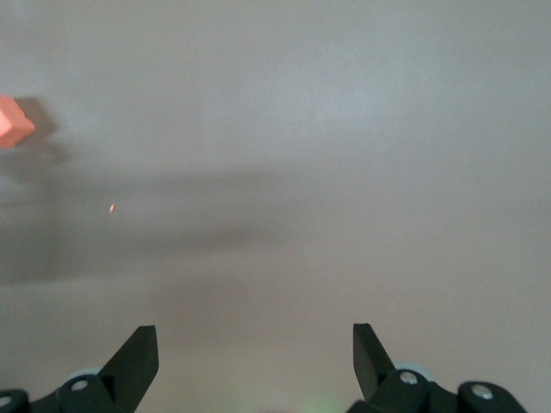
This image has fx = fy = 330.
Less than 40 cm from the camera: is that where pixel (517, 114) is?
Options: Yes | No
No

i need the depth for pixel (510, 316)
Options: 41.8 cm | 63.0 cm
63.0 cm

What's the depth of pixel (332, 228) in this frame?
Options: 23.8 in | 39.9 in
23.8 in

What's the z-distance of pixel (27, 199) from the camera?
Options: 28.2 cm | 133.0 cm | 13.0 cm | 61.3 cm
61.3 cm

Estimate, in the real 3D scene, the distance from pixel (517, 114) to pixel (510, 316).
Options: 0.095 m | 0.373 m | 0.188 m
0.373 m

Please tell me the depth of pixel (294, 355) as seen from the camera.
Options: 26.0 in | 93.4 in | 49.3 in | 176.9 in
26.0 in

